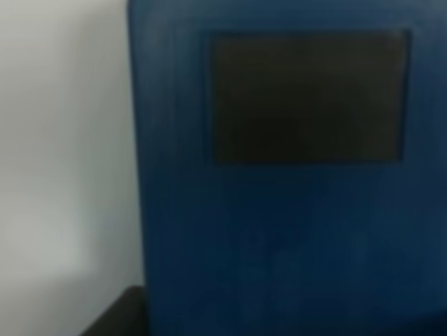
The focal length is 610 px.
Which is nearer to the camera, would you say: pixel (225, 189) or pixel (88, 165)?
pixel (225, 189)
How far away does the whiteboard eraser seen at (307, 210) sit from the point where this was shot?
97 millimetres
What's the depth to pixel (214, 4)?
90 millimetres
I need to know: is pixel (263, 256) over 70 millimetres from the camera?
yes
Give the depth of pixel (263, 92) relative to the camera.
93 millimetres
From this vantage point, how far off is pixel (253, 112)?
94 millimetres
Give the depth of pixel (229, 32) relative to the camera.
91 millimetres
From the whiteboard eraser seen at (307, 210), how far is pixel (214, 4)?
35 millimetres
